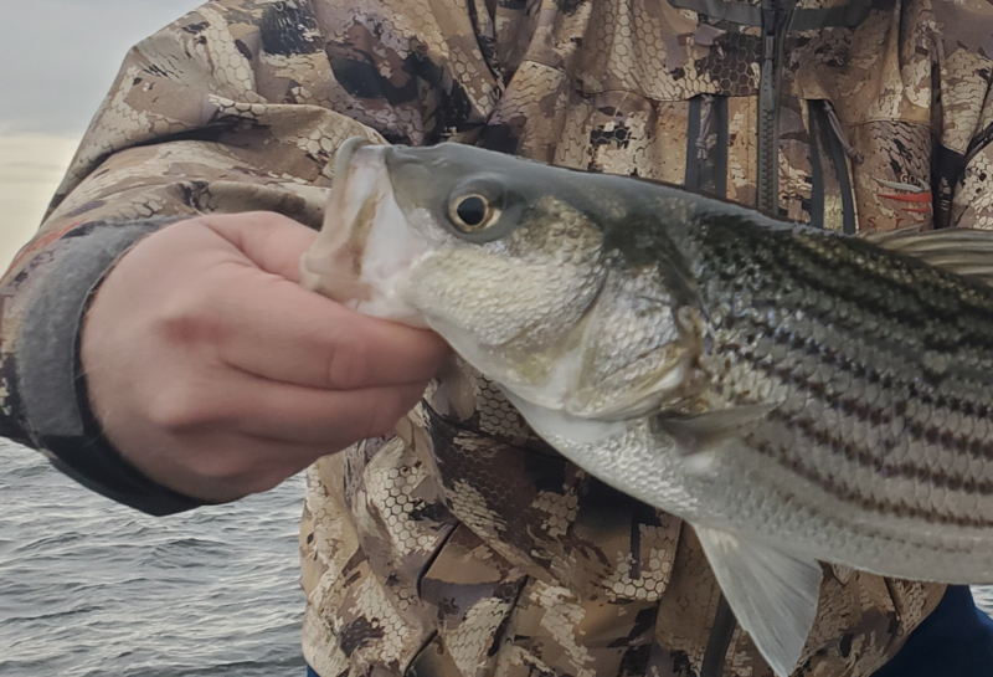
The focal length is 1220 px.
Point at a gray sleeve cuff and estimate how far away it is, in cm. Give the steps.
Position in the image: (66, 378)
Endpoints: (63, 239), (98, 492)
Size in pixels = sqrt((98 - 63)^2 + (492 - 239)^2) = 255 px
True size ≈ 9.5 cm
Depth = focal length * true size / size in pixels = 1220 * 9.5 / 255 = 45.5 cm
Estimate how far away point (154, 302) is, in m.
0.432
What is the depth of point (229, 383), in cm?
43.0
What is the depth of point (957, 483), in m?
0.567
